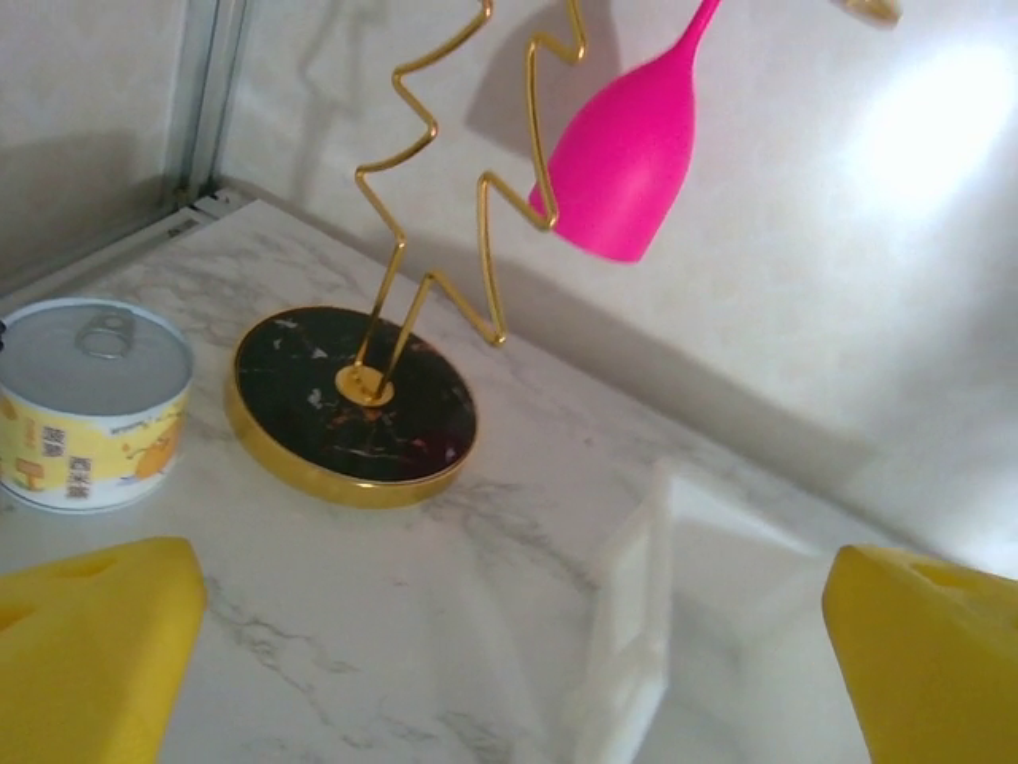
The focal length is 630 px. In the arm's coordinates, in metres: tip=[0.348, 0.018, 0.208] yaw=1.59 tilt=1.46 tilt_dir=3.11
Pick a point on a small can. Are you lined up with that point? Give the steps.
Small can: pixel (93, 403)
Going straight down, the gripper lands: below the image
Error right in the image ≈ -0.121 m
Error up in the image ≈ 0.129 m
Image right, in the arm's axes = (cos(yaw), sin(yaw)) = (cos(1.59), sin(1.59)) = (-0.019, 1.000)
Image up, in the arm's axes = (-sin(yaw), cos(yaw)) = (-1.000, -0.019)
Move = error right × image right + error up × image up = -0.121 × (-0.019, 1.000) + 0.129 × (-1.000, -0.019) = (-0.127, -0.123) m
Goal = tip + move = (0.348, 0.018) + (-0.127, -0.123) = (0.221, -0.105) m
Distance to move = √((-0.127)² + (-0.123)²) = 0.177 m
Lined up (within 0.02 m)? 0.177 ≥ 0.02, so no
